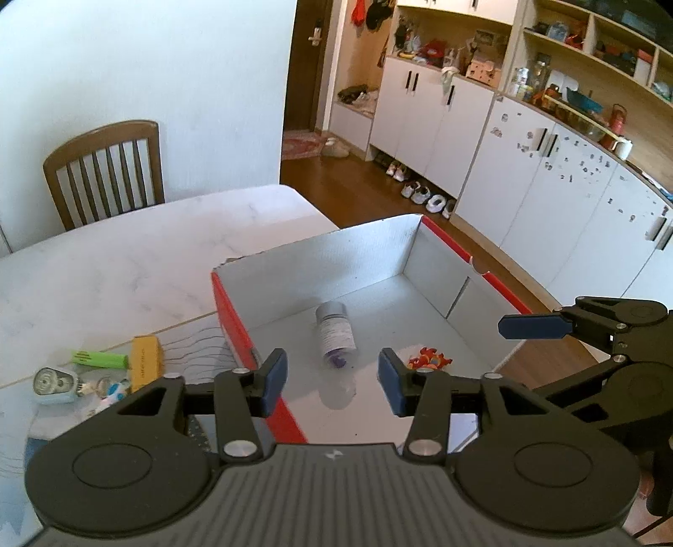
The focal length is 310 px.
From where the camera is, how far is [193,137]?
103.3 cm

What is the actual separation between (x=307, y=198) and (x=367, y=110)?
1073 millimetres

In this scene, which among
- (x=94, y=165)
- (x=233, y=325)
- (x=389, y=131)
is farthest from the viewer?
(x=389, y=131)

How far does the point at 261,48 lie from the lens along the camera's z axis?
91.9 centimetres

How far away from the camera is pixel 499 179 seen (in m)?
1.630

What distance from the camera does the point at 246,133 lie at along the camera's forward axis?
3.770 ft

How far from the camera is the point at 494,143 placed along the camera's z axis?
5.168 ft

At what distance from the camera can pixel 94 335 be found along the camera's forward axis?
314 mm

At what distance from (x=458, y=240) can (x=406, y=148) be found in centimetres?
81.8

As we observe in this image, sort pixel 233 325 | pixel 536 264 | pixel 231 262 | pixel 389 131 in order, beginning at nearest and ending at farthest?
pixel 233 325 → pixel 231 262 → pixel 536 264 → pixel 389 131

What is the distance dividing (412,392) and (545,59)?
2230mm

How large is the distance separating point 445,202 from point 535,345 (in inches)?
45.65

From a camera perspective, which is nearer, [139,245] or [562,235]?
[139,245]

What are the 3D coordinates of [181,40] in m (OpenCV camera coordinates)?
(-0.515, -0.814, 0.740)

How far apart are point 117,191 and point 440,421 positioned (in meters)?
1.277

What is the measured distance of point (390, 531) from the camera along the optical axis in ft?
0.115

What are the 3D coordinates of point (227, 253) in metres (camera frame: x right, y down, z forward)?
(-0.160, -0.041, 0.458)

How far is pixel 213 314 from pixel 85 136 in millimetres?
927

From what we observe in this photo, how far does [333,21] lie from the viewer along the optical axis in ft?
7.007

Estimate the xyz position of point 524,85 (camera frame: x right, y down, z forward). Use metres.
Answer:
(1.141, -1.161, 1.353)

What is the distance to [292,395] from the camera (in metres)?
0.314

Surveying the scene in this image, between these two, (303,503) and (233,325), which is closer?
(303,503)

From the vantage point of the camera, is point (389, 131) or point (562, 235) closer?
point (562, 235)
